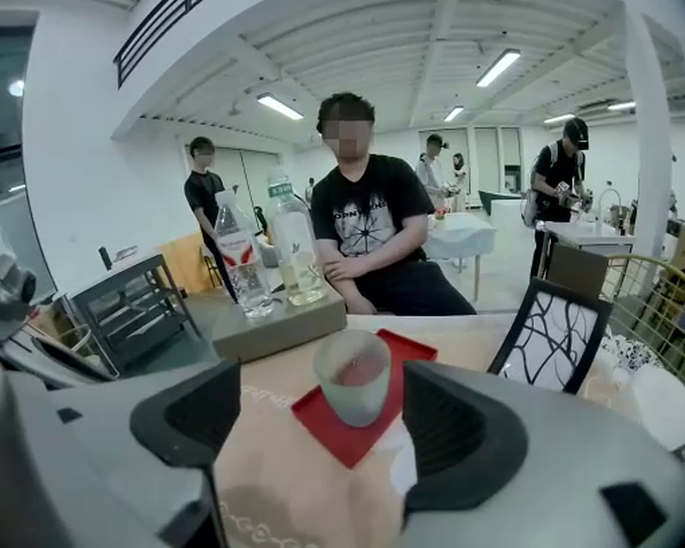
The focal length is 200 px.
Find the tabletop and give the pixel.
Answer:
(291, 500)

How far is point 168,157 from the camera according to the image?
2088 millimetres

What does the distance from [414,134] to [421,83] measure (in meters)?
2.332

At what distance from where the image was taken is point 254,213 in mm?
3895

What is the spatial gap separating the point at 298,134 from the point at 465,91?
13.043ft

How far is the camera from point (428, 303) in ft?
1.987

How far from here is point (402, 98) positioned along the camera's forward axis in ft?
10.357

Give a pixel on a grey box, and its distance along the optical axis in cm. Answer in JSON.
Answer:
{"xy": [268, 326], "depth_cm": 31.6}

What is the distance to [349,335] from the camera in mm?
218

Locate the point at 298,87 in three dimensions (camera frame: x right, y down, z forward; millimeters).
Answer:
(-593, -2786, 2270)

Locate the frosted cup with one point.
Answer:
(351,379)

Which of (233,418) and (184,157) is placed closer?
(233,418)

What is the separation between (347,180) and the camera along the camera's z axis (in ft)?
2.412

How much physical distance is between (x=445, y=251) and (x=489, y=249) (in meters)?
0.412

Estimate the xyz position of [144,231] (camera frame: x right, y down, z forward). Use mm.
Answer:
(-2632, -534, 1919)

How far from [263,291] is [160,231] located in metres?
3.088

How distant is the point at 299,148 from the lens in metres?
4.727

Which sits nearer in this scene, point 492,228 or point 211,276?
point 492,228

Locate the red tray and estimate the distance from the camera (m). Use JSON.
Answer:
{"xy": [346, 442], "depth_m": 0.193}

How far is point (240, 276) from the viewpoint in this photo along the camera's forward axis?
0.303m

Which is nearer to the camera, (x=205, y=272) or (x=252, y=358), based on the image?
(x=252, y=358)
